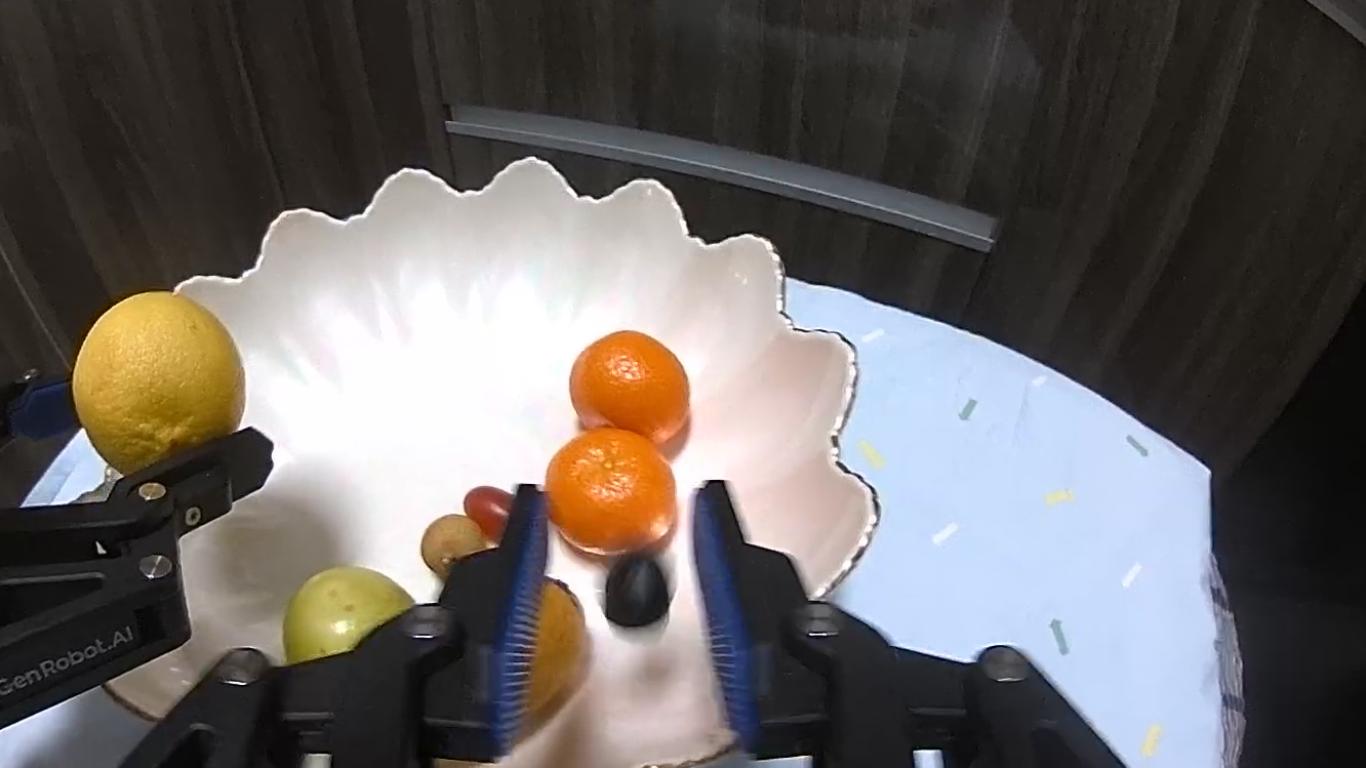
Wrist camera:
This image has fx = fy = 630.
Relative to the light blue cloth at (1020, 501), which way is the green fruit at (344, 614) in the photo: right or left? left
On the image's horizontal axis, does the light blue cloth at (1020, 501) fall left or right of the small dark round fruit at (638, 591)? right
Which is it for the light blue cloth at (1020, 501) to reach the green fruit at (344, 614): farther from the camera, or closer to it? closer
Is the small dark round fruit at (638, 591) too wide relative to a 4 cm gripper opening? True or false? false
